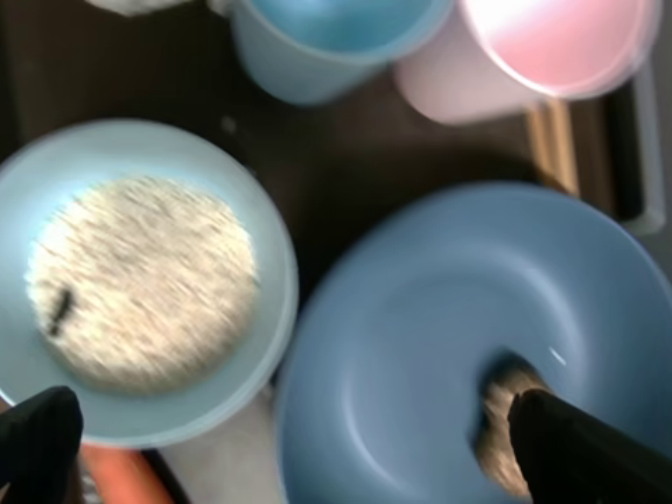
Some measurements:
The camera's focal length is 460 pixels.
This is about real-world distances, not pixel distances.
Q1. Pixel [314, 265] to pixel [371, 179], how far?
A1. around 5.2 centimeters

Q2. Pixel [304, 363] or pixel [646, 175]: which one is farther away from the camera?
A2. pixel [646, 175]

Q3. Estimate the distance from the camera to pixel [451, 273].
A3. around 23.9 centimeters

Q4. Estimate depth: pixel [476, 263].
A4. around 24.0 centimeters

